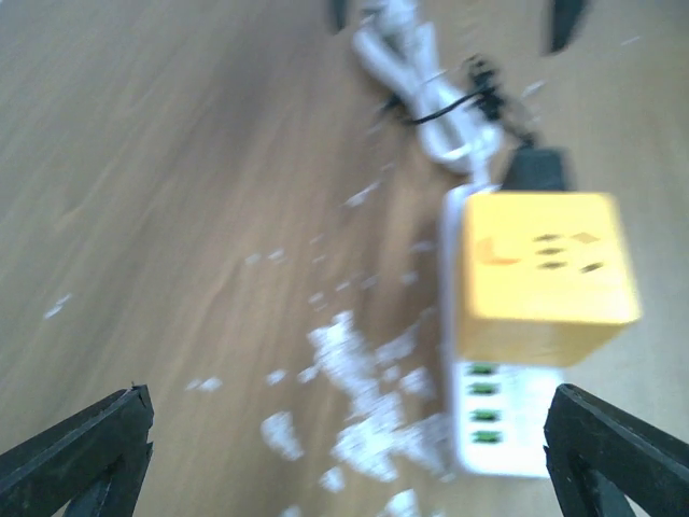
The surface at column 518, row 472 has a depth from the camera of 185 mm.
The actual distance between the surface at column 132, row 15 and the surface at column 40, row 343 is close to 346 mm.
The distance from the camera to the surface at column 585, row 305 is 155 mm.
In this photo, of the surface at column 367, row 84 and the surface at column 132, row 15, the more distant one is the surface at column 132, row 15.
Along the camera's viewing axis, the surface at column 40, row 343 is 266 mm out.
